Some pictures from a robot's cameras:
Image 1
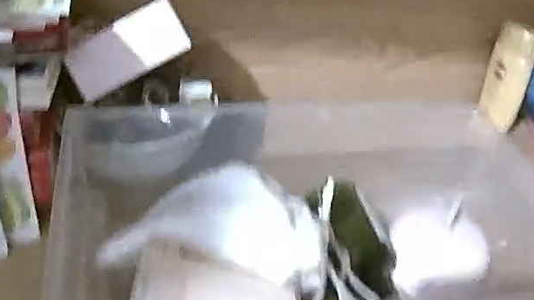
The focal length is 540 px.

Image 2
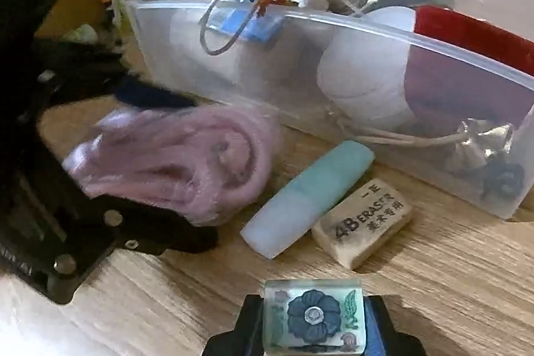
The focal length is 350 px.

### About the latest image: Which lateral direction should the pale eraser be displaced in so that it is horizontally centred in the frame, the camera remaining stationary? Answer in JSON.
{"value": "left"}

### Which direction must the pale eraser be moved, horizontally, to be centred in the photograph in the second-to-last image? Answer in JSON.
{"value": "right"}

